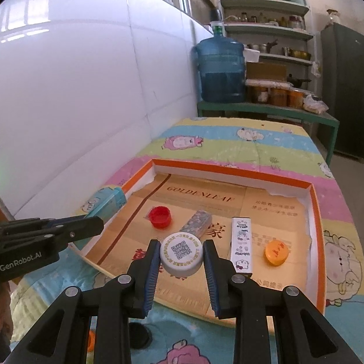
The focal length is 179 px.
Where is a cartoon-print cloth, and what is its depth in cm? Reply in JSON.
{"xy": [258, 139], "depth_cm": 45.5}
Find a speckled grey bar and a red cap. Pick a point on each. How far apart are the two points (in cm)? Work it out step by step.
Speckled grey bar: at (195, 222), depth ≈ 21.7 cm
Red cap: at (160, 216), depth ≈ 24.6 cm
Offset in the image plane ≈ 4.7 cm
Depth offset = 24.6 - 21.7 = 2.9 cm
Straight-line distance = √(offset in the image plane² + depth offset²) = √(4.7² + 2.9²) = 5.5 cm
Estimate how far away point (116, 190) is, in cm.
19.0
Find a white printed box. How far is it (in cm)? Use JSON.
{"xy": [241, 245], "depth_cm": 19.3}
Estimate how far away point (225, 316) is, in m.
0.060
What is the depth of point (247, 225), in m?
0.212
